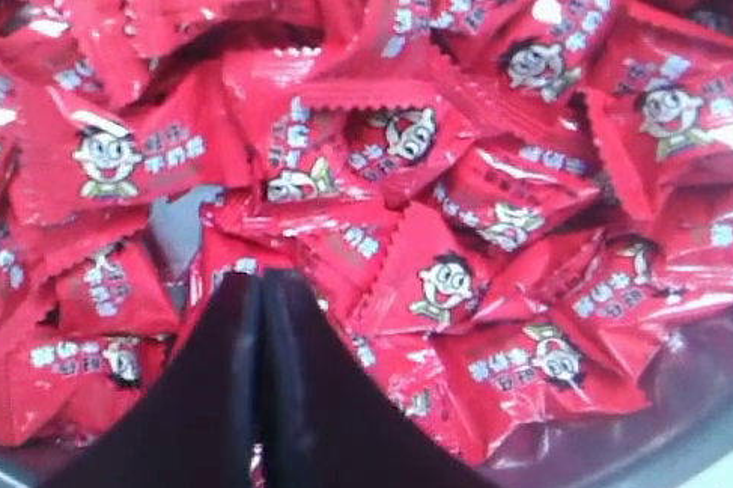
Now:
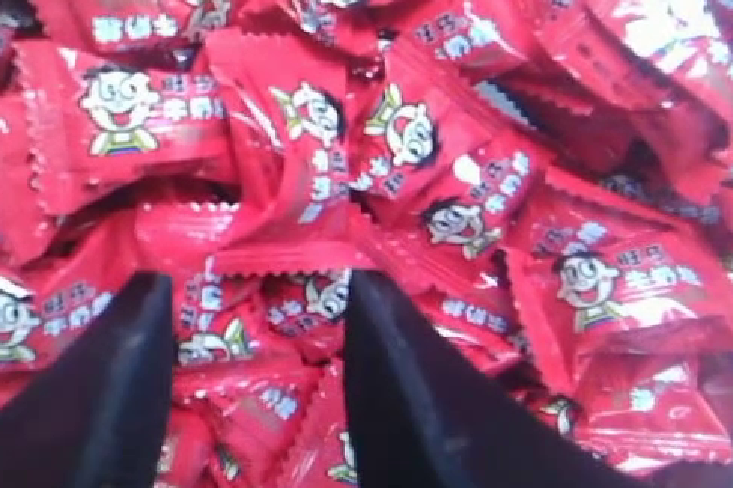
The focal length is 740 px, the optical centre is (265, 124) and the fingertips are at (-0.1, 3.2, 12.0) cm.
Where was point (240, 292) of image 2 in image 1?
[325, 131]
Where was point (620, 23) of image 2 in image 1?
out of view
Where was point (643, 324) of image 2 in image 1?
[728, 147]
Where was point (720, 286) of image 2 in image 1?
out of view
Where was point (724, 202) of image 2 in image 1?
out of view
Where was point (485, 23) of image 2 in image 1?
out of view
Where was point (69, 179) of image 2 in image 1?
[161, 22]
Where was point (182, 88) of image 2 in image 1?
out of view
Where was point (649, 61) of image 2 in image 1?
out of view
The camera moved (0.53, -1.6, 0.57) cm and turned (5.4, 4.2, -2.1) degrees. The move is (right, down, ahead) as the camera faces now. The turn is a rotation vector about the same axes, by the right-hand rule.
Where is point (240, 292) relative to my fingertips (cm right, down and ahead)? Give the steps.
Match in image 1: (325, 131)
Lens distortion: small
Corrected for the turn = (325, 131) rotated by (-5.4, -4.2, 2.1) degrees = (269, 202)
Shift in y = 202 - 292 = -90 px
Pixels from centre = 202 - 124 = 78 px
Depth = (focal length * move down - pixels from centre * move ahead) / shift = (740 * (-1.6) - 78 * 0.57) / (-90) = (-1184 - 44.46) / (-90) = -1228.46 / (-90) = 13.6 cm
Right of the camera = (x - centre x) * depth / focal length = (240 - 265) * 13.6 / 740 = -0.5 cm
Down from the camera = (y - centre y) * depth / focal length = (292 - 124) * 13.6 / 740 = 3.1 cm
From the fingertips = (right, down, depth) - fingertips = (-0.5, 3.1, 13.6) - (-0.1, 3.2, 12.0) = (-0.4, -0.1, 1.6) cm
Is that point where the fingertips would close? no
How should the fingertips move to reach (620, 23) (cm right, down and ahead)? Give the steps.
Match in image 1: out of view, so can't triangulate
Depth: about 13.0 cm
Right of the camera = (x - centre x) * depth / focal length = (620 - 265) * 13.0 / 740 = 6.2 cm
Down from the camera = (y - centre y) * depth / focal length = (23 - 124) * 13.0 / 740 = -1.8 cm
From the fingertips = (right, down, depth) - fingertips = (6.2, -1.8, 13.0) - (-0.1, 3.2, 12.0) = (6.3, -5.0, 1.0) cm
Is that point where the fingertips would close? no
